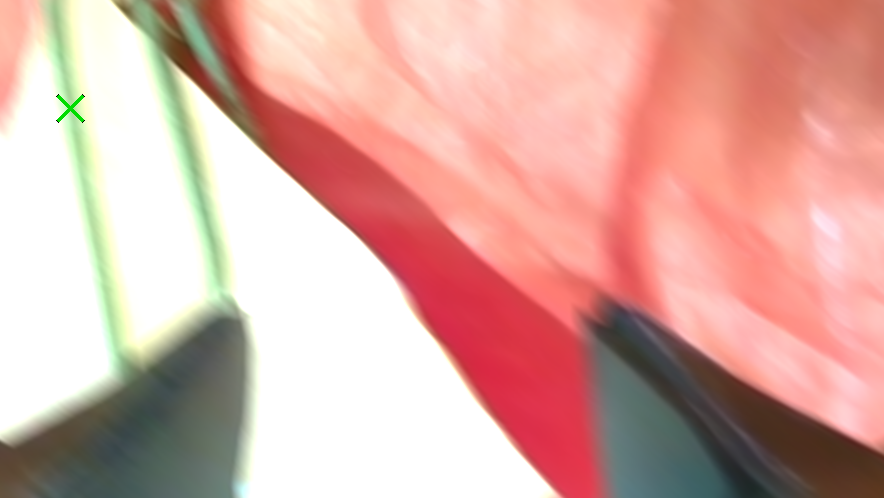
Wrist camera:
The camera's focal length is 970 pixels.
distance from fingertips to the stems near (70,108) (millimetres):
181
